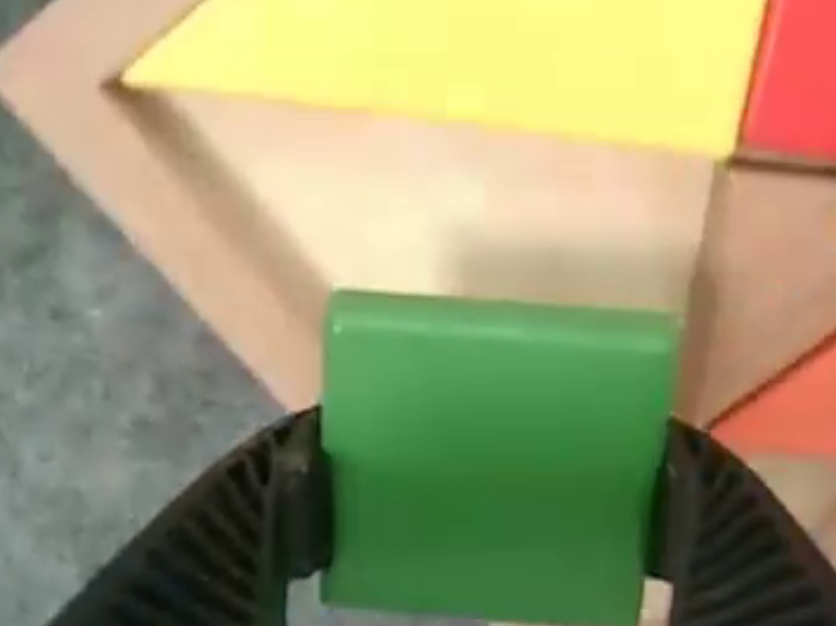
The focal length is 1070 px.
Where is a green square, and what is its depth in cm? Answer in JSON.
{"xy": [492, 431], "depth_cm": 11.3}
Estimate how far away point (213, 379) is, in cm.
14.3
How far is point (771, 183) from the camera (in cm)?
12.9
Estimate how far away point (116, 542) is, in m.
0.15
